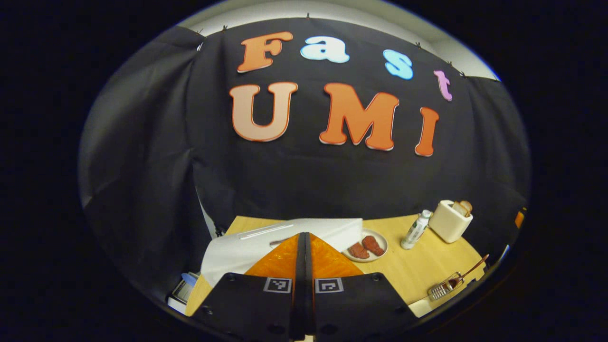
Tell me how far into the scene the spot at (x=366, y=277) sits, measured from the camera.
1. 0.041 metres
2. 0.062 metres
2
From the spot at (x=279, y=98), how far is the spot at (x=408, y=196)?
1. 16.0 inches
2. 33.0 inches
2
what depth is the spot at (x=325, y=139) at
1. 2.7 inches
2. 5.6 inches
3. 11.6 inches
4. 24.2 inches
4
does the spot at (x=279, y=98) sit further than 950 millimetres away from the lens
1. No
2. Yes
1
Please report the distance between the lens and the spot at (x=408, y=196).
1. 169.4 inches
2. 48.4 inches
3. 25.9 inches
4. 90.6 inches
3
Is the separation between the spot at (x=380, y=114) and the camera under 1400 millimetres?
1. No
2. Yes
2
